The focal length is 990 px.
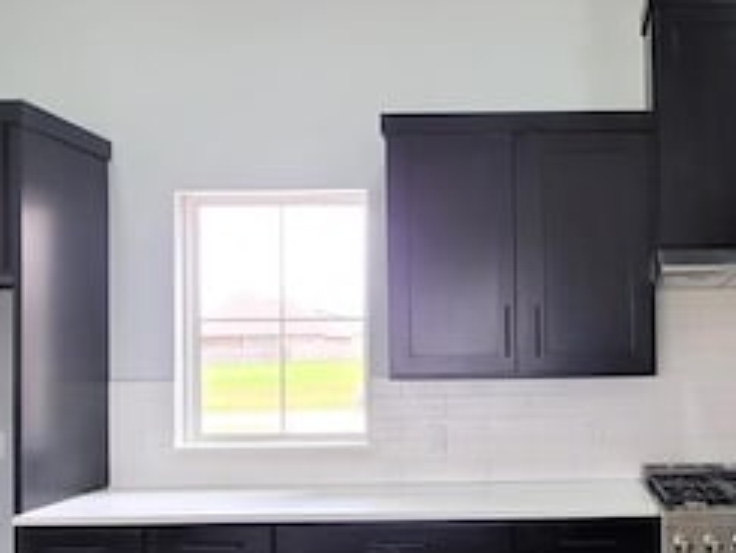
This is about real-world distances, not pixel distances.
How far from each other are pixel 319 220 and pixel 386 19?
918 mm

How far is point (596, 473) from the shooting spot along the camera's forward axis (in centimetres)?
410

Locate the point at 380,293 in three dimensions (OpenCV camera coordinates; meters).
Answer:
(0.07, 0.08, 4.36)

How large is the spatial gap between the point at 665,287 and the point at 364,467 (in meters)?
1.51

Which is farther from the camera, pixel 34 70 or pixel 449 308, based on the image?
pixel 34 70

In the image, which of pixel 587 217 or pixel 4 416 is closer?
pixel 587 217

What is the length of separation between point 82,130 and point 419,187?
142 cm

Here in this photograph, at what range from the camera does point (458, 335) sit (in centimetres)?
393

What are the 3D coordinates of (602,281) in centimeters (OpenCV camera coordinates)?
(93, 2, 383)

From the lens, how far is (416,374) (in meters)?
3.96

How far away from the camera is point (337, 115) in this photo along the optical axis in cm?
443

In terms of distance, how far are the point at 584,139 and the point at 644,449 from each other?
4.40 feet

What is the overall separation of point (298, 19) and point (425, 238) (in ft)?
3.97

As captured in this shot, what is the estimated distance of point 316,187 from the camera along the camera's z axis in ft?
14.5

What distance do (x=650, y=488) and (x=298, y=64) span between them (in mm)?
2351

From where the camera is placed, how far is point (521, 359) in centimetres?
387

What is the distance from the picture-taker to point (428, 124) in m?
3.98

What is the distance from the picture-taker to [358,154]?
440 cm

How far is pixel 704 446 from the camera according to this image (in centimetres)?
402

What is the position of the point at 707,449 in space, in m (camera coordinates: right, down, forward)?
(1.45, 0.74, 4.02)

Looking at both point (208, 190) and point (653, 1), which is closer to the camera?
point (653, 1)
